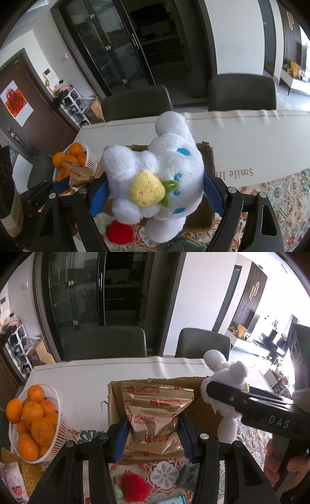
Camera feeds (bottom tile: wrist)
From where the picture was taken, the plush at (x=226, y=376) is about 11.3 centimeters away.
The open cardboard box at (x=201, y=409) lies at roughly 30.5 centimeters from the camera.
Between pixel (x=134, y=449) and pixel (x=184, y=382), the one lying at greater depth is pixel (x=184, y=382).
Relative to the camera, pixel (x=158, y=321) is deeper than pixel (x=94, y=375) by 99.6 centimeters.
